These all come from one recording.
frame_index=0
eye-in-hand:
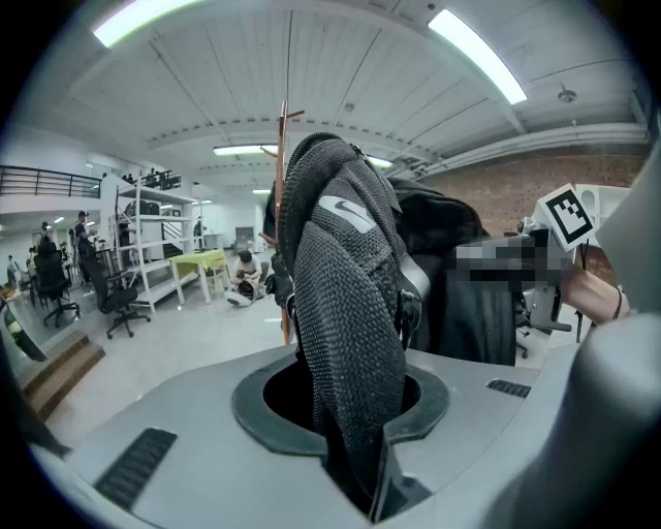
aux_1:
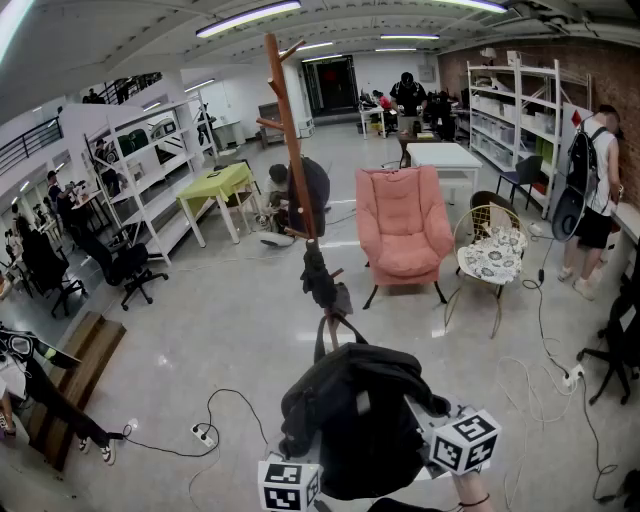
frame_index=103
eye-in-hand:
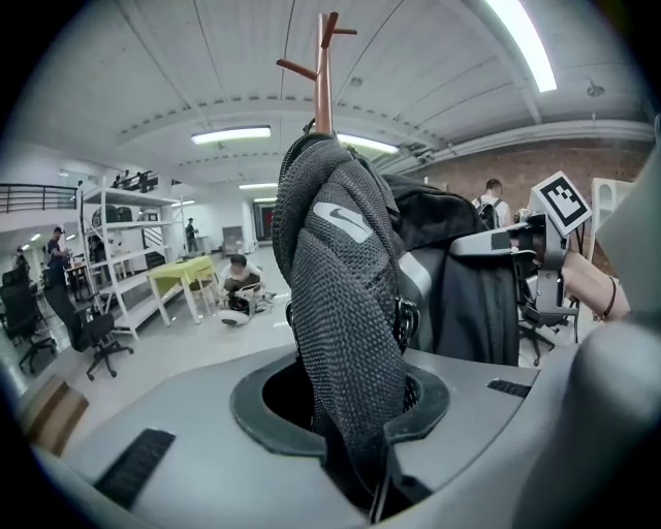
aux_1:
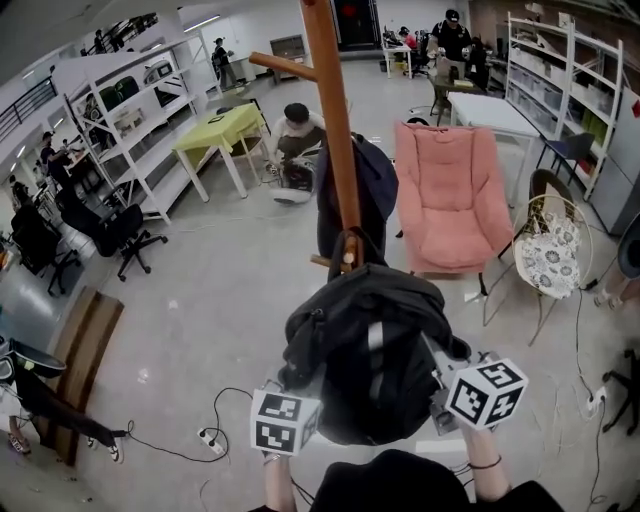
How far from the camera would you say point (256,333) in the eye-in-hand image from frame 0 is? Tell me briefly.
Point (256,333) in the eye-in-hand image from frame 0 sits about 1.6 m away.
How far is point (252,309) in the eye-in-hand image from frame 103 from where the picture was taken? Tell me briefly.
Approximately 1.9 m.
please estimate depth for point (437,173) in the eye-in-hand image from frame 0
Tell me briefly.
It's roughly 3.0 m from the lens.
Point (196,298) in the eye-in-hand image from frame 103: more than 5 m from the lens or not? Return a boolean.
false
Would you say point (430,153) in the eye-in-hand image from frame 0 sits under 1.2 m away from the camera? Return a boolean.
false
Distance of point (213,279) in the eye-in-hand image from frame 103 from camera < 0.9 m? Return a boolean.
false
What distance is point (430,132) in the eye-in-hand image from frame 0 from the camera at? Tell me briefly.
Point (430,132) in the eye-in-hand image from frame 0 sits about 2.0 m away.
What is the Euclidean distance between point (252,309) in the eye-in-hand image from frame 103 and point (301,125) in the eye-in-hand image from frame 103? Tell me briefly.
Estimated: 3.1 m.
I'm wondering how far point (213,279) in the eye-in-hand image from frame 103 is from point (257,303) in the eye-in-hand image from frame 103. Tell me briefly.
Around 0.9 m.
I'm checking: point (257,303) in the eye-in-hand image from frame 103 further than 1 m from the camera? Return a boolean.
true
